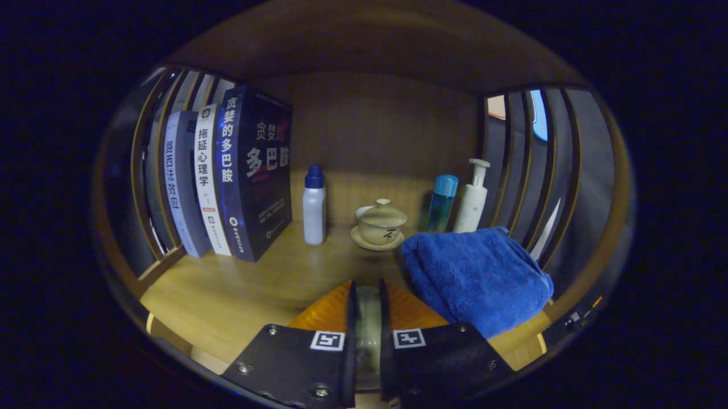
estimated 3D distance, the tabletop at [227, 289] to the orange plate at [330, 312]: 0.183 m
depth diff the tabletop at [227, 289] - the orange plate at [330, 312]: 0.077 m
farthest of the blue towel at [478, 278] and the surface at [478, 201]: the surface at [478, 201]
